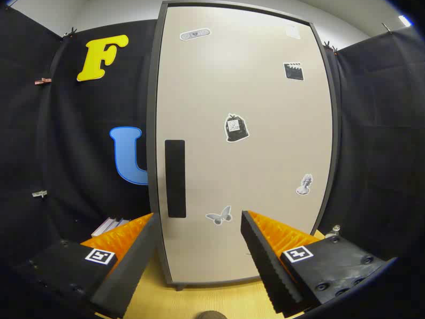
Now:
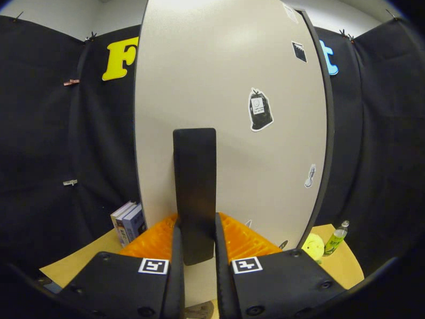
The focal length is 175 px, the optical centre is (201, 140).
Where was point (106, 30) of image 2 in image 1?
[87, 26]
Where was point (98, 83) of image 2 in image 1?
[72, 84]
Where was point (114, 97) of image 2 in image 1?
[88, 101]
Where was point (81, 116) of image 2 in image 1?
[51, 120]
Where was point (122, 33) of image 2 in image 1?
[103, 31]
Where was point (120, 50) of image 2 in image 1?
[99, 48]
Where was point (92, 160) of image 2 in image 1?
[63, 169]
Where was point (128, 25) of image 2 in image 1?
[110, 23]
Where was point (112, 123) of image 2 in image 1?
[85, 129]
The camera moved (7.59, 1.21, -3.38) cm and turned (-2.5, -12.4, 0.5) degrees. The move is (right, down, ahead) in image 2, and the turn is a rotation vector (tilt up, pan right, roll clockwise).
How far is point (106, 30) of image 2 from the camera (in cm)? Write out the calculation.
Match in image 1: (87, 26)
Lens distortion: too large to triangulate
Depth by eye ≈ 81.2 cm
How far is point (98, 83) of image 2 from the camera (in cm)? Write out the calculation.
Match in image 1: (72, 84)
Lens distortion: too large to triangulate
Depth by eye ≈ 82.4 cm
